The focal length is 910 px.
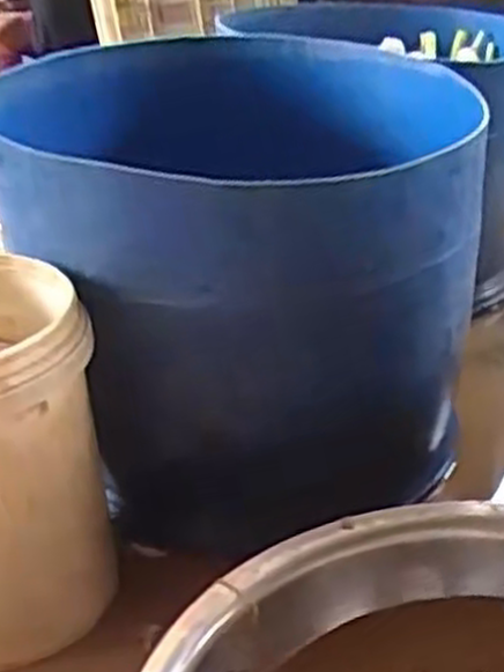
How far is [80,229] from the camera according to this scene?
41.29 inches

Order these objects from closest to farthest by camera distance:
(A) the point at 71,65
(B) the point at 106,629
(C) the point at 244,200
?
(C) the point at 244,200, (B) the point at 106,629, (A) the point at 71,65

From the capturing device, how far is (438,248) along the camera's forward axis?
106.2 cm

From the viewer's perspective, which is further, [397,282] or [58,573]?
[397,282]

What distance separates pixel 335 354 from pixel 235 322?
0.130 metres

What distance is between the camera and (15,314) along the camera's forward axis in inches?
43.28

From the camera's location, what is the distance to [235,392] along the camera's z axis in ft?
3.598

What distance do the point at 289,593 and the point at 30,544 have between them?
261 millimetres

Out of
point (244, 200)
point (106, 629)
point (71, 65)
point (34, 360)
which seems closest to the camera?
point (34, 360)

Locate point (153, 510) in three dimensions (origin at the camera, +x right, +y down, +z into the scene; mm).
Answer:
(-128, 226, 1171)

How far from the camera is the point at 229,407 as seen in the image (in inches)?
43.61

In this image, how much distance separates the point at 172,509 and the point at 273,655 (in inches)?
14.47

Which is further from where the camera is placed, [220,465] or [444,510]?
[220,465]

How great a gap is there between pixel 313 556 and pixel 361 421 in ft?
1.007

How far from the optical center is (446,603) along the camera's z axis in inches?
35.26

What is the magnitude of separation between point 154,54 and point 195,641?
3.174 feet

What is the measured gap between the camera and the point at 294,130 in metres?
1.487

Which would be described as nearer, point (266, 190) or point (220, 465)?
point (266, 190)

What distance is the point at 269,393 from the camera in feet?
3.623

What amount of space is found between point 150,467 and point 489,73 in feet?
2.989

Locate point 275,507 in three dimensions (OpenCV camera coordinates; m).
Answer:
(0.031, 0.226, 1.191)

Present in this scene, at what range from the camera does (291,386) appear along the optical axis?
1104 mm

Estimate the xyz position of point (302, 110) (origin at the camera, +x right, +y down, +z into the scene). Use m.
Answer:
(0.079, -0.336, 1.482)
